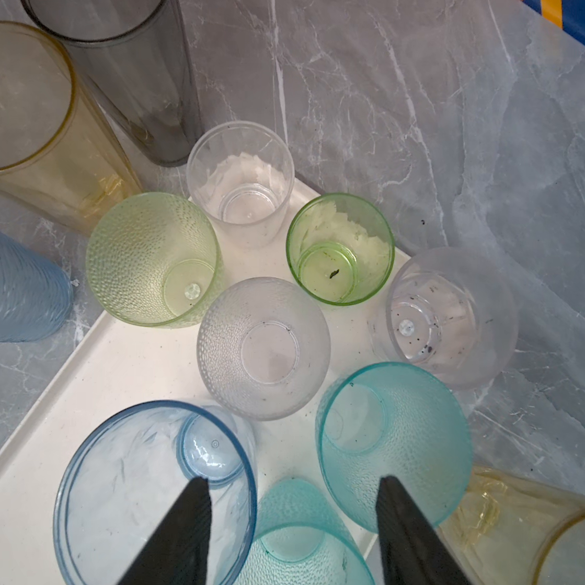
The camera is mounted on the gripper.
Input: Trimming one side off the image so that the light blue tumbler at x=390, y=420 is cut out, which side goes, the right or left?
Output: Right.
Input: Would the left arm have the shorter reach to the light blue tumbler, if arms stood at the photo's left and right edges?
Output: No.
Input: If you were moving the tray at x=128, y=366 instead, would you move it right or left, as the camera sees it, to put it dead centre?
Output: Right.
